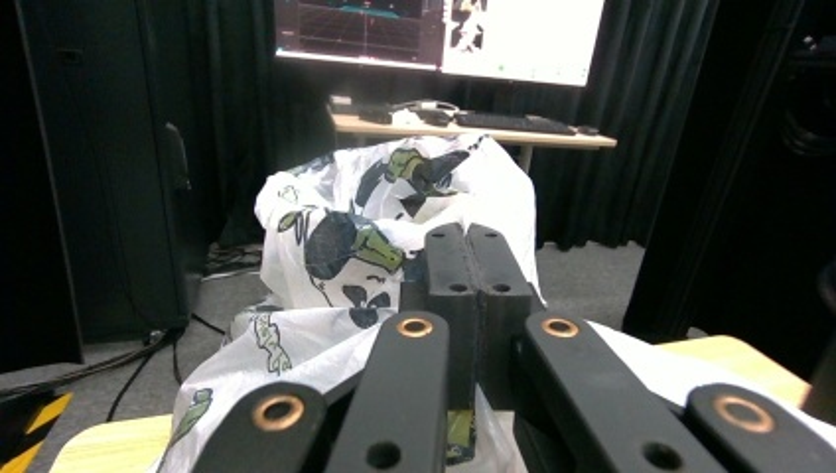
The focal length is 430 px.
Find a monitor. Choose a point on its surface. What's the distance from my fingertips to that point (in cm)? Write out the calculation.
Where the fingertips would meet: pixel (458, 262), depth ≈ 11.2 cm
Monitor: pixel (511, 40), depth ≈ 159.9 cm
Forward = object depth − fingertip depth = 159.9 − 11.2 = 148.7 cm
Right of the fingertips ≈ 34.2 cm
Down from the fingertips ≈ -74.8 cm
Straight-line distance = √(forward² + right² + down²) = √(148.7² + 34.2² + (-74.8)²) = 169.9 cm
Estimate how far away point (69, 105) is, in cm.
102.2
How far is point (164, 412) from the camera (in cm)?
115.3
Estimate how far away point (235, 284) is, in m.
1.728
